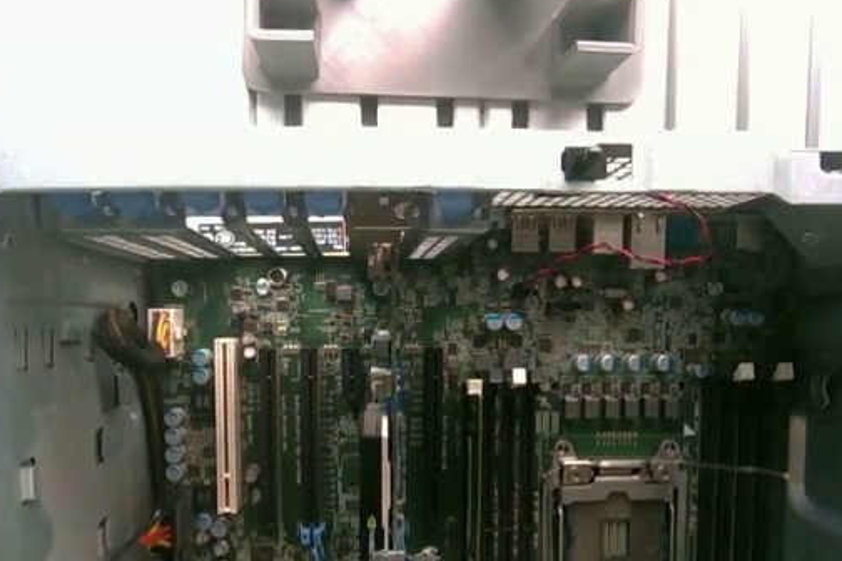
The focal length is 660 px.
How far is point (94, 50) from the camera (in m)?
0.332
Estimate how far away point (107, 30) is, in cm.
33.2
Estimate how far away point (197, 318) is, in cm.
32.8
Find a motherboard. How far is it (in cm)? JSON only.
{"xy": [490, 408], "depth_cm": 33.0}
